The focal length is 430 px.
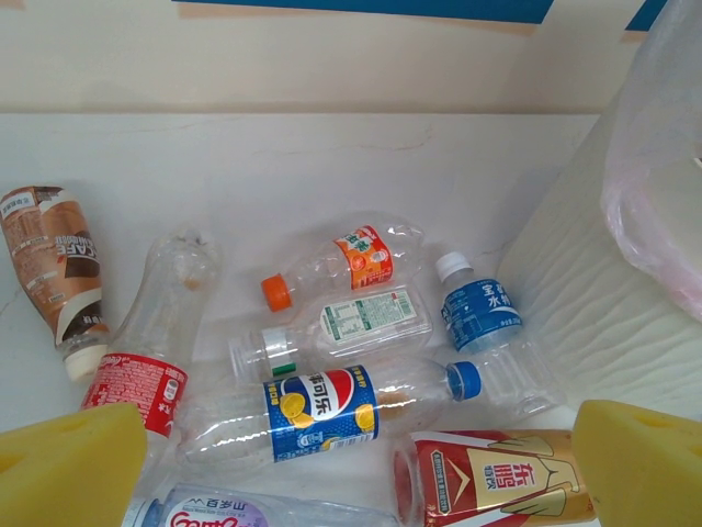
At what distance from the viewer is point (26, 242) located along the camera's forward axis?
1.091 ft

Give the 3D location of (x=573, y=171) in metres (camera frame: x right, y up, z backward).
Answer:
(0.172, 0.070, -0.332)

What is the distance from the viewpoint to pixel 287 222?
45.3 centimetres

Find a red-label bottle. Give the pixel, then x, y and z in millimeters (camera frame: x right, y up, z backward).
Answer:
[137, 390], at (-143, -85, -285)

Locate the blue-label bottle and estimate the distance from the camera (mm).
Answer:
(478, 313), 367 mm

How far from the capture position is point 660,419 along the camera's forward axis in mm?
79

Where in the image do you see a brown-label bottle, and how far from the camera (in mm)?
(55, 258), 332 mm

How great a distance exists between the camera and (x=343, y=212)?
47.3 cm

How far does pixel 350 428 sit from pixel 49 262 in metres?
0.261

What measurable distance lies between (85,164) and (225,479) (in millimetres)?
353

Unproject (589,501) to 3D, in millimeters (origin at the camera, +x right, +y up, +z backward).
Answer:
(167, -167, -300)

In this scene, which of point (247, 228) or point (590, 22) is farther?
point (590, 22)

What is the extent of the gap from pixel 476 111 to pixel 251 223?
0.374 meters

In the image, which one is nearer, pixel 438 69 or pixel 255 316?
pixel 255 316

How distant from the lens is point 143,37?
43.7 centimetres

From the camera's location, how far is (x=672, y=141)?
0.217 meters

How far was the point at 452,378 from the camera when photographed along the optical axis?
35.5cm

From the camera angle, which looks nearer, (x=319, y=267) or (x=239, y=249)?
(x=319, y=267)

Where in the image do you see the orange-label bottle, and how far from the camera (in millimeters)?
(363, 256), 378 millimeters

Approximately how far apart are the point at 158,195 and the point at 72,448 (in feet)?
1.356

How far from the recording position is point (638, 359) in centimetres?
29.6
